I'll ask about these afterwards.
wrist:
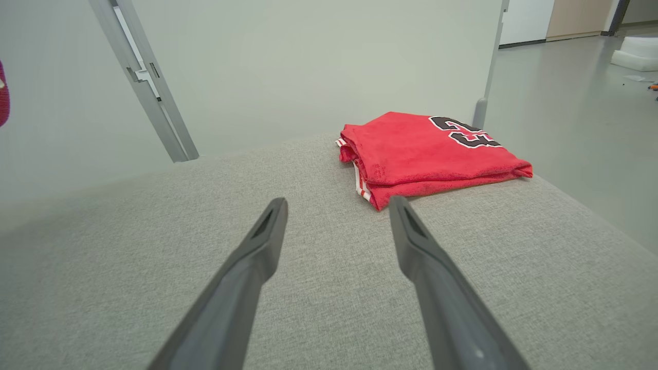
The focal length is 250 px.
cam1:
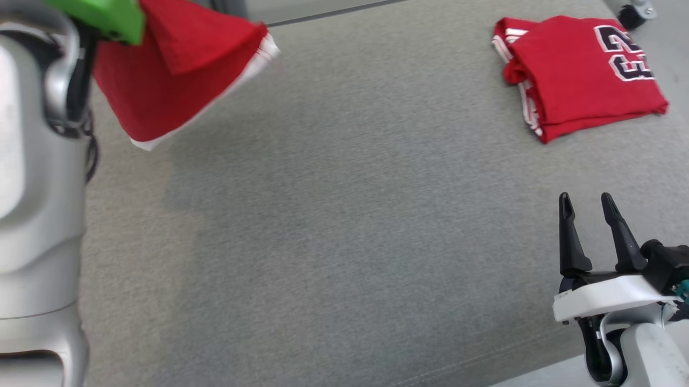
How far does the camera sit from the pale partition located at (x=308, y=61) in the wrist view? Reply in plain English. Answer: 68cm or so.
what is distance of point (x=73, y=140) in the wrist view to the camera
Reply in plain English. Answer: About 64cm from the camera.
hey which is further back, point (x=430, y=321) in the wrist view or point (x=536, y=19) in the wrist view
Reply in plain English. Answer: My answer is point (x=536, y=19) in the wrist view.
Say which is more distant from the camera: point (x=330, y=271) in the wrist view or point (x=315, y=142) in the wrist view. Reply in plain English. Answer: Point (x=315, y=142) in the wrist view sits farther back.
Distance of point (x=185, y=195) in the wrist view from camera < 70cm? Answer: yes
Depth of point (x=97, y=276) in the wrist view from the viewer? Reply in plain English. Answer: 23cm or so.
